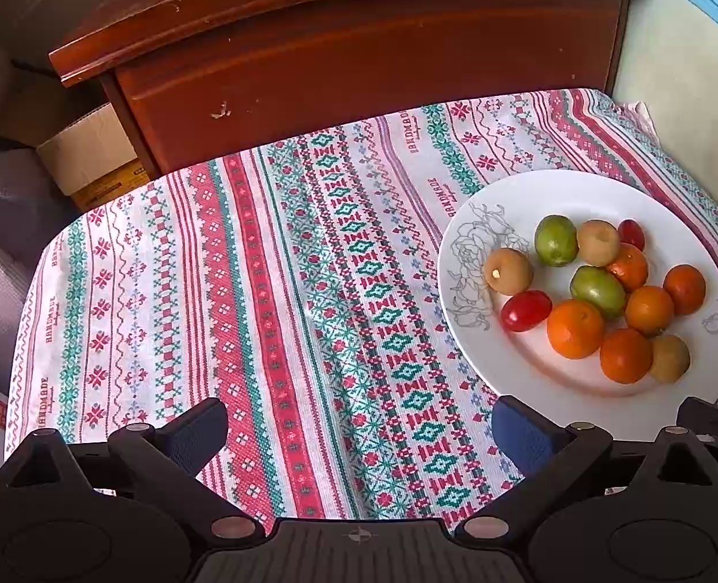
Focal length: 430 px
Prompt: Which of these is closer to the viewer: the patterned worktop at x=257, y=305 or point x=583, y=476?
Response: point x=583, y=476

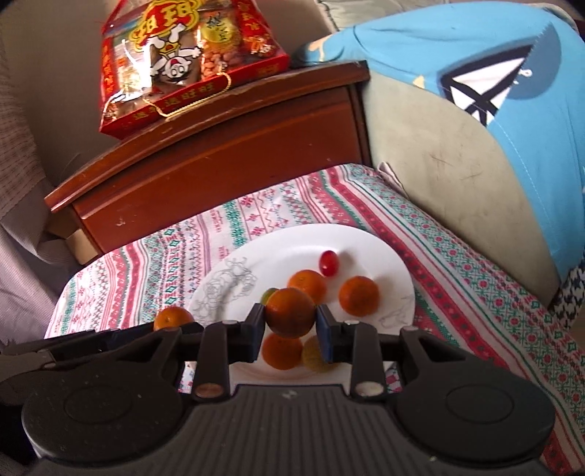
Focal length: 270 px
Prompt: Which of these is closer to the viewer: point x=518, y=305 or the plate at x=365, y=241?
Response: point x=518, y=305

